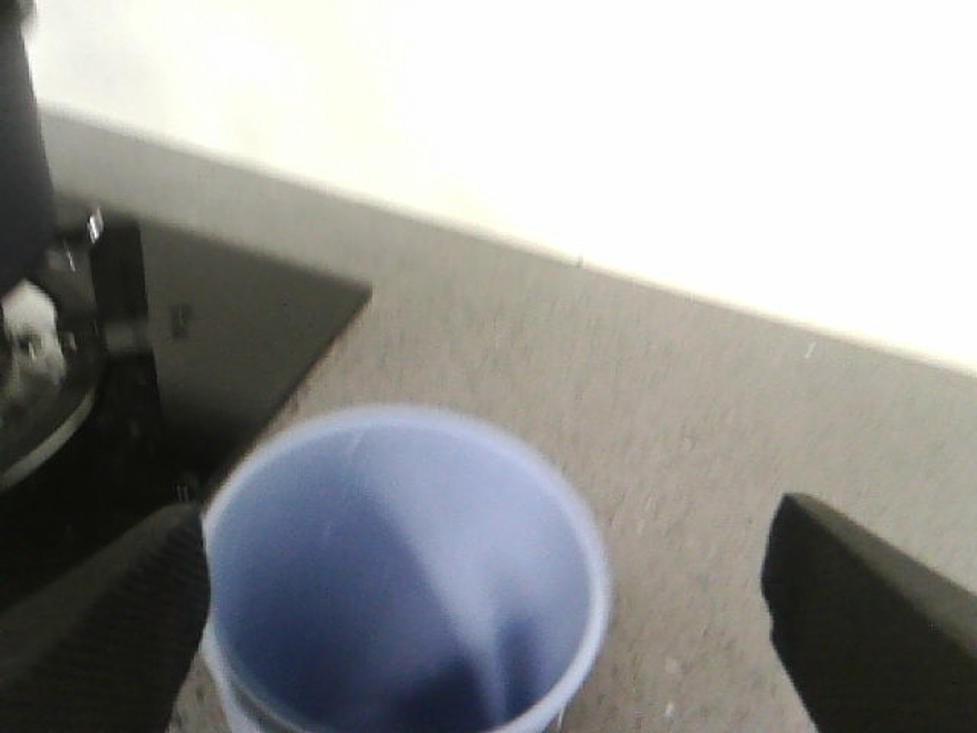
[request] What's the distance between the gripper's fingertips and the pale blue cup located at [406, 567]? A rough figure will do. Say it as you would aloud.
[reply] Four inches.
